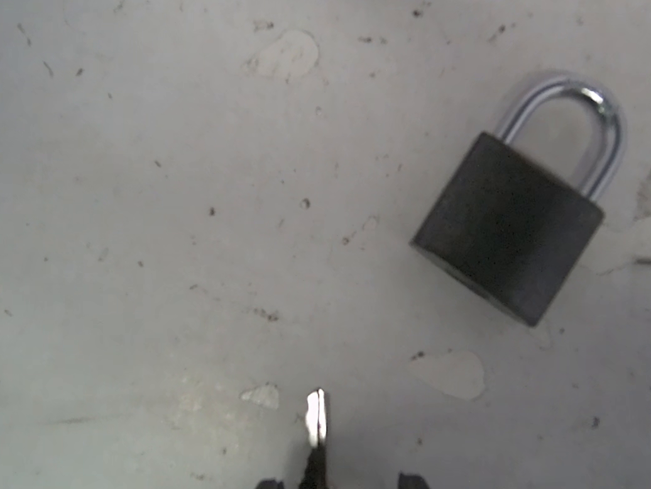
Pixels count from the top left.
Does the lock at x=509, y=226 have a width smaller than 2 inches?
Yes.

Say right or left: which way should the lock at x=509, y=226 move to be centred horizontally in this photo?
Left.

